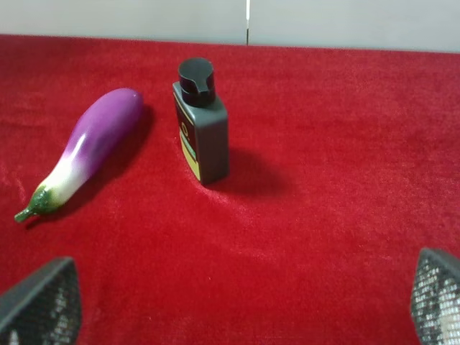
lateral gap from the gripper to the red cloth near <323, 238>: 0.087m right
sideways alignment to the eggplant near <83, 147>: 0.151m left
the eggplant near <83, 147> ahead of fingertips along the approach axis: 0.321m
the pump bottle near <203, 132> horizontal side vs hand: left
forward distance from the gripper tips along the tool axis to the red cloth near <323, 238>: 0.261m
the pump bottle near <203, 132> distance along gripper axis: 0.273m
